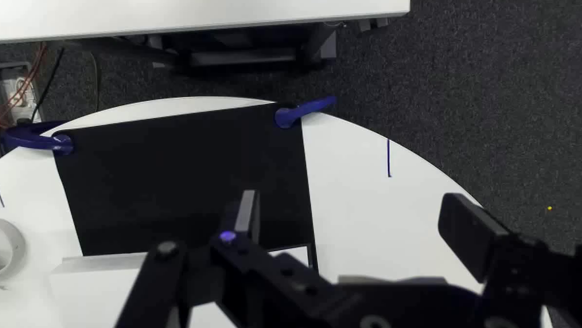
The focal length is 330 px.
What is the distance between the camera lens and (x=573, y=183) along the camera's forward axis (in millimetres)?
1334

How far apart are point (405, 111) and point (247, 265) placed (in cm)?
127.2

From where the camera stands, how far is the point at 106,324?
0.503 metres

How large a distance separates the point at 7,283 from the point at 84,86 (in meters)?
0.900

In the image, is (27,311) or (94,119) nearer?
(94,119)

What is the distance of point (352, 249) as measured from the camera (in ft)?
1.741

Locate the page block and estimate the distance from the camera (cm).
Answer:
(91, 299), 49.5 cm

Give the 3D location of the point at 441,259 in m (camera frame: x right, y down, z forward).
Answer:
(0.237, 0.150, 0.532)

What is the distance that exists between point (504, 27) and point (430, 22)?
267 mm

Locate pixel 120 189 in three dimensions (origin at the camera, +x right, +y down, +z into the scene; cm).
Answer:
(-26.3, 3.9, 50.9)

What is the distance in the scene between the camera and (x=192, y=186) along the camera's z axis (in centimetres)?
50.8

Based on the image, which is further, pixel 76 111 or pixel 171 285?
pixel 76 111

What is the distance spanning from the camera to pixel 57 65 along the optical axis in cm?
121.9

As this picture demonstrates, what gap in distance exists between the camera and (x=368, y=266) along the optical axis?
0.537 metres

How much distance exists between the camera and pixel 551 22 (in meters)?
1.207

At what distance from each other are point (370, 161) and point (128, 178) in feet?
1.212

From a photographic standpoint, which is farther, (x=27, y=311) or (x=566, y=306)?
(x=27, y=311)

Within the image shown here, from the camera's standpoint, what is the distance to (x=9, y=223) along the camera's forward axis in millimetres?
519
